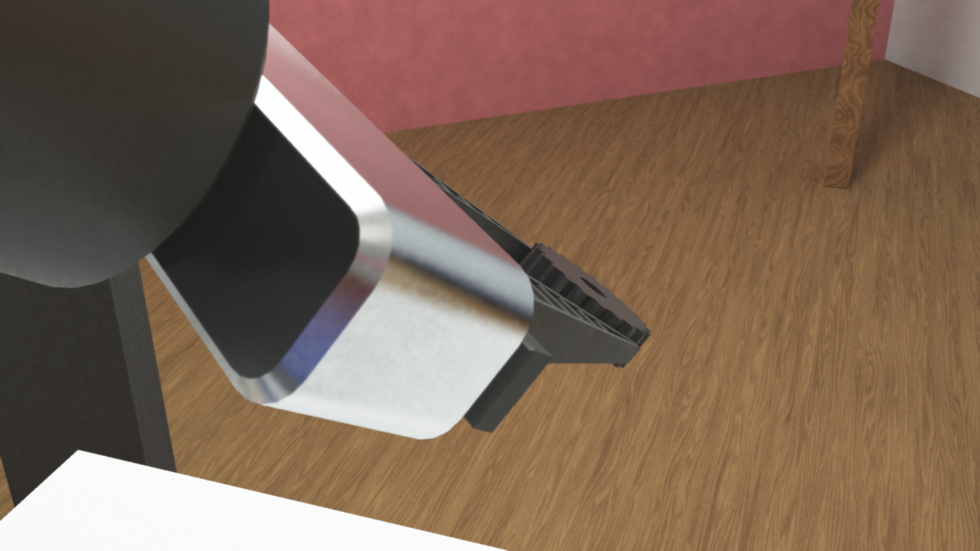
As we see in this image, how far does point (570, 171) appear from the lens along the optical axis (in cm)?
305.3

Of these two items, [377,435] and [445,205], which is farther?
[377,435]

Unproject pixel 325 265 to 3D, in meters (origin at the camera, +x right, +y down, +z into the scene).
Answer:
(-0.019, -0.001, 0.127)

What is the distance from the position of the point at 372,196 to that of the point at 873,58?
163.05 inches

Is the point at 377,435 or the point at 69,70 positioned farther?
the point at 377,435

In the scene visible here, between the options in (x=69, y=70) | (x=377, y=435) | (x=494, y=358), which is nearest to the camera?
(x=69, y=70)

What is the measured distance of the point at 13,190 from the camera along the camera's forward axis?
0.124m

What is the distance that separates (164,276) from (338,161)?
0.031 meters

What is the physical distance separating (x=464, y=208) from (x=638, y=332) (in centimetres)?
5.1

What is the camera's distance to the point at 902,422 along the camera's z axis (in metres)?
1.999

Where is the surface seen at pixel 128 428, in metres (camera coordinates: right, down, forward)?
(-0.489, 0.208, 1.461)

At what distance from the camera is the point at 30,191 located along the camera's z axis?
12.5cm

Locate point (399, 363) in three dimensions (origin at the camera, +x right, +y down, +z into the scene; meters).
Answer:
(-0.012, 0.011, 0.137)

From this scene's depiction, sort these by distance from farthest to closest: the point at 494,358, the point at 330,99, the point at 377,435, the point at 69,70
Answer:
the point at 377,435 > the point at 330,99 > the point at 494,358 > the point at 69,70

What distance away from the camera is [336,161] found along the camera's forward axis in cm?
13.4

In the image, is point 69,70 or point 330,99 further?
point 330,99

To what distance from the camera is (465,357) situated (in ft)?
0.476

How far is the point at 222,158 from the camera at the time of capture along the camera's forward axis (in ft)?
0.451

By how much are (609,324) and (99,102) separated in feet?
0.494

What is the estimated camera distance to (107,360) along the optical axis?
4.635 ft

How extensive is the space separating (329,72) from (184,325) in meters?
1.126

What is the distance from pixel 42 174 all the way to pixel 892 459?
6.446 feet

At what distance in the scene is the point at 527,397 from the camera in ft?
6.818
